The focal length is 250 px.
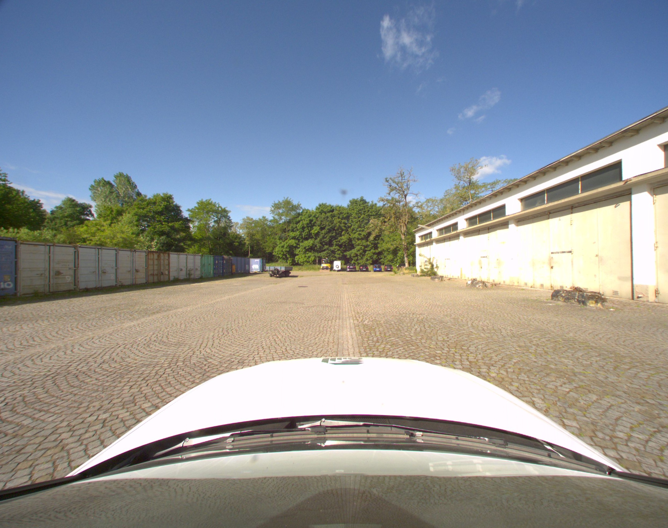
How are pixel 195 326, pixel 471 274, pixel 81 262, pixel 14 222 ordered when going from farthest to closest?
pixel 14 222, pixel 471 274, pixel 81 262, pixel 195 326

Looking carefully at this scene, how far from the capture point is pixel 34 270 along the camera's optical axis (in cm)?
1172

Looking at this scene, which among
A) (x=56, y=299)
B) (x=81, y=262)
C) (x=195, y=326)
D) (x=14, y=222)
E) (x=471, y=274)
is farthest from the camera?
(x=14, y=222)

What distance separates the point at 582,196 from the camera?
9.70 m

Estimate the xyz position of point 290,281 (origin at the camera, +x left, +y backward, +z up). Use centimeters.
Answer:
(479, -2504, -188)

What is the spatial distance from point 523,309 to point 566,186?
24.0 ft

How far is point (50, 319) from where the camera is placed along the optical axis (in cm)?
711

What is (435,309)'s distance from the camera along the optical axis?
25.9 ft

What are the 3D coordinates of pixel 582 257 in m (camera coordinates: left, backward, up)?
(-9.89, -10.15, 0.19)

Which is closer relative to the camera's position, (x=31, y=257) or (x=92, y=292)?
(x=31, y=257)

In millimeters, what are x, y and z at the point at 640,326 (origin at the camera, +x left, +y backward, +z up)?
(-6454, -5340, -1350)

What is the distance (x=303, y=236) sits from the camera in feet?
210

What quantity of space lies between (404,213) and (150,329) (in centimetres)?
3562

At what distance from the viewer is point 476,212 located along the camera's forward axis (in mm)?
17776

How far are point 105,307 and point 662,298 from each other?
1848 centimetres

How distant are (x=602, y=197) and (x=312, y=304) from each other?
454 inches

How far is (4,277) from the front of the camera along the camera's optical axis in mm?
10612

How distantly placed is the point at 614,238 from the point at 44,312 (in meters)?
19.6

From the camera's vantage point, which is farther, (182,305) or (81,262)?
(81,262)

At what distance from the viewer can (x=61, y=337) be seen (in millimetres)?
5536

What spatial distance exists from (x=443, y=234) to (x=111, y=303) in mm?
24091

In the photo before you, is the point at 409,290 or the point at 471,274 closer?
the point at 409,290

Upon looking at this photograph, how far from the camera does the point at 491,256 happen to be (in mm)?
16281
